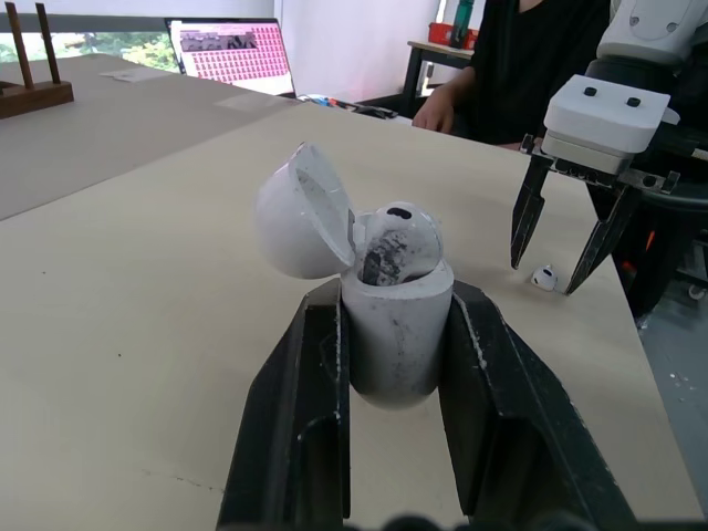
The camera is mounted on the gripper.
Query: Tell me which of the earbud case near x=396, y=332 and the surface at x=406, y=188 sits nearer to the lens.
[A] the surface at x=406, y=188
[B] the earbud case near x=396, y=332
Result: B
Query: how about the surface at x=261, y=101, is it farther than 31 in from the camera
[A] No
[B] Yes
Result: A
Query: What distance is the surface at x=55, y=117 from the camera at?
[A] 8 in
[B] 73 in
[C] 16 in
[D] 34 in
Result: C
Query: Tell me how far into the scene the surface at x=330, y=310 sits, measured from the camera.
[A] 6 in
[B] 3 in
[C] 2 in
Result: B
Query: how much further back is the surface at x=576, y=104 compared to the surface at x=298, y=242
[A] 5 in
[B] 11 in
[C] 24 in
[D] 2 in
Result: A
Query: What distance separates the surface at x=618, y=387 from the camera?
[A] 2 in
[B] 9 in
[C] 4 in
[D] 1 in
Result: B
